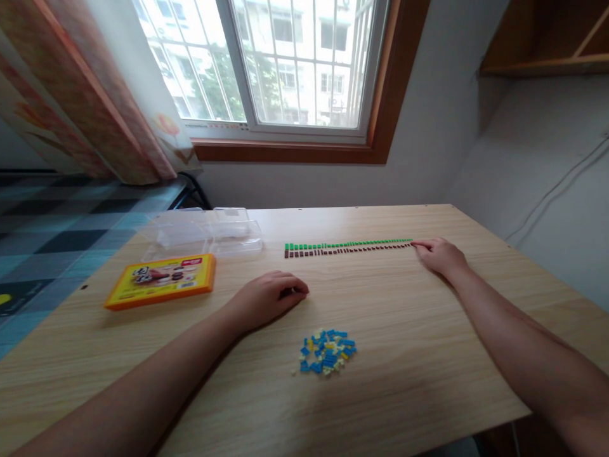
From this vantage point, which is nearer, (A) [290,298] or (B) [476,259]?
(A) [290,298]

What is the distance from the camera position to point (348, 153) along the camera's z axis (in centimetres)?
105.5

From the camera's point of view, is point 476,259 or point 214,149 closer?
point 476,259

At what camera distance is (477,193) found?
3.114 feet

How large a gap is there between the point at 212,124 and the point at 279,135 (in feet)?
0.989

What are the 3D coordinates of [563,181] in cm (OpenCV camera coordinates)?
(101.8, -25.0, 59.3)

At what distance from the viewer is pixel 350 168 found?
1144 millimetres

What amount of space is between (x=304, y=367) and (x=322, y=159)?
1.117 m

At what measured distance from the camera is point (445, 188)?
1087 mm

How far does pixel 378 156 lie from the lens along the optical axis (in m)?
1.054

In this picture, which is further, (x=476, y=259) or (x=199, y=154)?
(x=199, y=154)

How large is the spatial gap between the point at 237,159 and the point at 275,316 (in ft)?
3.325

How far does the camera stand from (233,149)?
102.4 cm

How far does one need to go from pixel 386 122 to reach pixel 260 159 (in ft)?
2.147

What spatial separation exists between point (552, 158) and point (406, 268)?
981 millimetres

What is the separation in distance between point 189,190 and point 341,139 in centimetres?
80.5

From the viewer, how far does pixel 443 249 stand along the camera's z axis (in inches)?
14.28

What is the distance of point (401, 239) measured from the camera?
0.477 m

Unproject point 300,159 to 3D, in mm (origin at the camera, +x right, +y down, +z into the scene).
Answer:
(-9, -480, 1099)

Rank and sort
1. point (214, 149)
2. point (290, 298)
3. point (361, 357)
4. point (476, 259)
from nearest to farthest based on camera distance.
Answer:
point (361, 357) → point (290, 298) → point (476, 259) → point (214, 149)

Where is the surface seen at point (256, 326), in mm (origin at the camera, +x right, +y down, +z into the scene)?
(-62, 181, 304)

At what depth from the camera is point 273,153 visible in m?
1.052

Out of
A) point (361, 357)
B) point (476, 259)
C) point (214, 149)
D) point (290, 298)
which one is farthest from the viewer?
point (214, 149)
